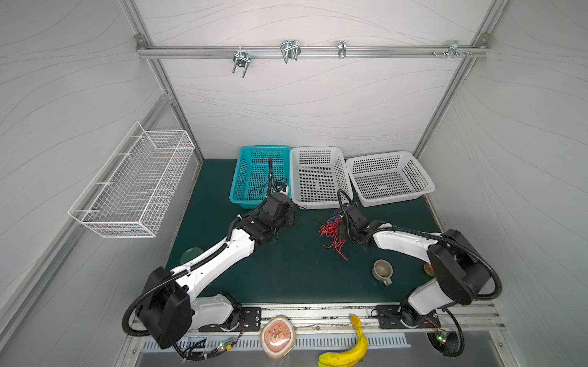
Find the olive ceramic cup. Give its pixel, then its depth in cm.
(382, 270), 85.6 cm
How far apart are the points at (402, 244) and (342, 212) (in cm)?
21.0
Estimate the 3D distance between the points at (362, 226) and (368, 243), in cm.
6.7
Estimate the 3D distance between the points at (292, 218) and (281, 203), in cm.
13.9
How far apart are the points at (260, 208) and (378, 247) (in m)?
0.360
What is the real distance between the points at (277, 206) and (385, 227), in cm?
32.0
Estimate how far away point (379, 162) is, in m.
1.059
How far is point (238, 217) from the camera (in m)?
0.619
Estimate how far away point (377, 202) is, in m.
0.915
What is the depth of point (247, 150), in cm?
115.6
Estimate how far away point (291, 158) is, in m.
1.104
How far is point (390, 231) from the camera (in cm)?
62.2
